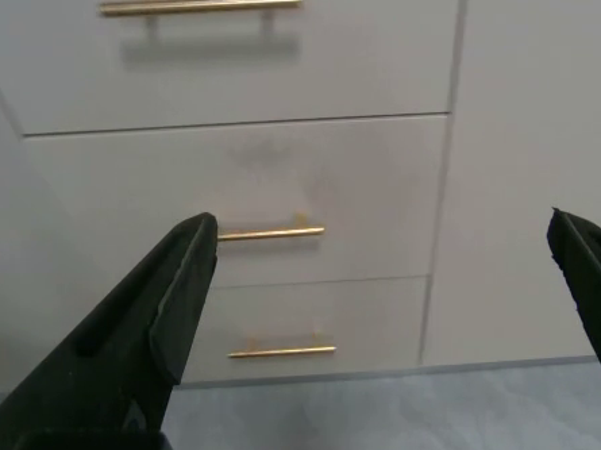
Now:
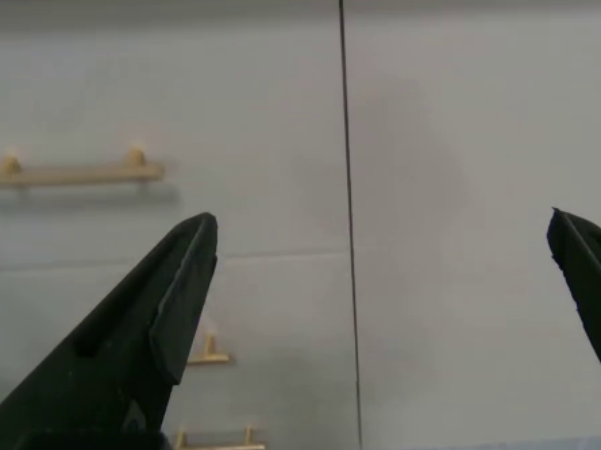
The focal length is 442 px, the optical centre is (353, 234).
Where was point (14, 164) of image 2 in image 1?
out of view
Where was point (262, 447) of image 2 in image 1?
[332, 349]
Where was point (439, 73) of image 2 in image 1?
out of view
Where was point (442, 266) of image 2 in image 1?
[541, 118]
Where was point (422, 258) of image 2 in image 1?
[524, 107]
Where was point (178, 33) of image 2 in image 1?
out of view
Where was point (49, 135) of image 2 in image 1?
out of view
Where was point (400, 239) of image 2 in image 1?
[509, 83]
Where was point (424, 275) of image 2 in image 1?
[523, 128]
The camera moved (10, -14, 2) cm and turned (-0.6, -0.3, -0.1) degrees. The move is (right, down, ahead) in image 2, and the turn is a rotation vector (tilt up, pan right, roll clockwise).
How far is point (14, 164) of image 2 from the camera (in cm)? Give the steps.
Same point in image 1: out of view, so can't triangulate
Estimated depth ≈ 29.1 cm
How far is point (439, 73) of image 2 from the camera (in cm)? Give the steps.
Same point in image 1: out of view, so can't triangulate
Estimated depth ≈ 26.3 cm
